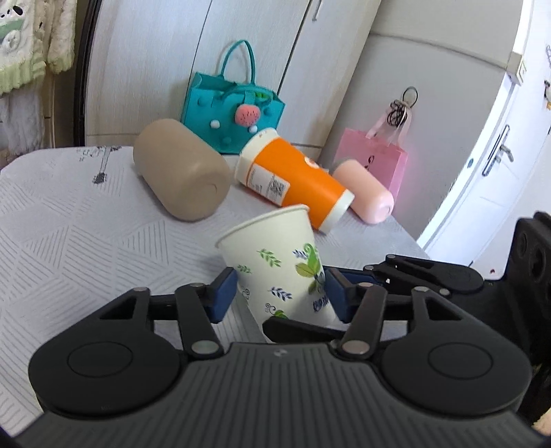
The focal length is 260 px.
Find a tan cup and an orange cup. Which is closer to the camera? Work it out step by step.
Tan cup: at (179, 176), depth ≈ 21.1 cm
Orange cup: at (293, 179), depth ≈ 28.8 cm
Depths: 21.1 < 28.8
Closer to the camera: tan cup
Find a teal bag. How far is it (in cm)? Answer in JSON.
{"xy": [231, 117], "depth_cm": 69.9}
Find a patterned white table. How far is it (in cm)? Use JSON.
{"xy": [69, 224], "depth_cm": 18.3}
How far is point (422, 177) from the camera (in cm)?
79.0
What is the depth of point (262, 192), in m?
0.308
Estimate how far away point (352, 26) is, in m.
0.853
